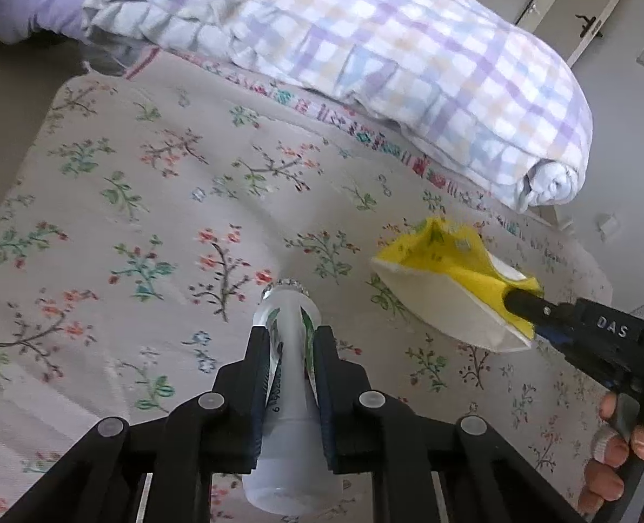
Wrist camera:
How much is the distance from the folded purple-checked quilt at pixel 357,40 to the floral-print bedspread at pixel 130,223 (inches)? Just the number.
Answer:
10.4
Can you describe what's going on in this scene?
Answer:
A camera looks down over a pale fabric surface printed with small flowers and leafy sprigs, with bundled checked bedding at the far side. A black two-fingered gripper is at a white bottle-like object in the foreground. To the right, a hand holds another black tool marked DAMS next to a yellow and white item.
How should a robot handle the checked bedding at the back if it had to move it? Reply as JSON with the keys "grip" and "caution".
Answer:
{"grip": "pinch a thick fold of the fabric and lift slowly", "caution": "it is soft and bulky, so it may unfold or drag on the surface below"}
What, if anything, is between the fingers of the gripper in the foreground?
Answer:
A white bottle-like object with a rounded, wider end is between the gripper's fingers.
